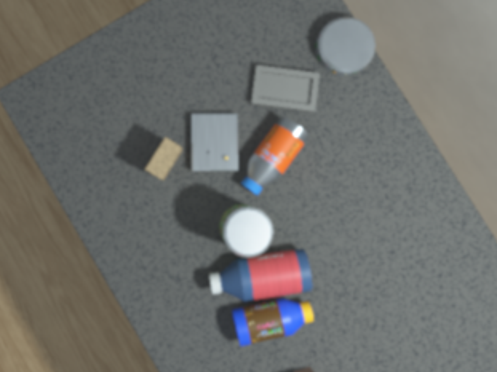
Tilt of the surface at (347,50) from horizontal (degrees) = 0
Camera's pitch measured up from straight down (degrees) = 5
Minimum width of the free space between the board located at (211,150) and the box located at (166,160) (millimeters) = 14
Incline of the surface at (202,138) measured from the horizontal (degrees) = 0
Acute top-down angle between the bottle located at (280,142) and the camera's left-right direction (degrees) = 54
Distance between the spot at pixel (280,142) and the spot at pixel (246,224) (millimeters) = 145
